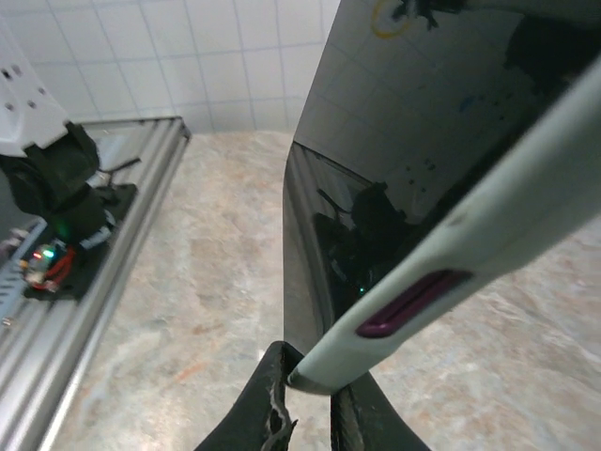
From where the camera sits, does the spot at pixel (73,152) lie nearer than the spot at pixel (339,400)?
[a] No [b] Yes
a
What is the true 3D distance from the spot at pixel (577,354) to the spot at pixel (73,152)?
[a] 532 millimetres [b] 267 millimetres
a
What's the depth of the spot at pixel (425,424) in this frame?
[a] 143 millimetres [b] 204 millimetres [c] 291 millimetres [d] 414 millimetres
c
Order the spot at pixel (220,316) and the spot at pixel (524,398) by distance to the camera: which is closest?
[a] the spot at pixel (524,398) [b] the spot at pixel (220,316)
a
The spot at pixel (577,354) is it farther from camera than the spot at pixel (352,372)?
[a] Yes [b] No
a
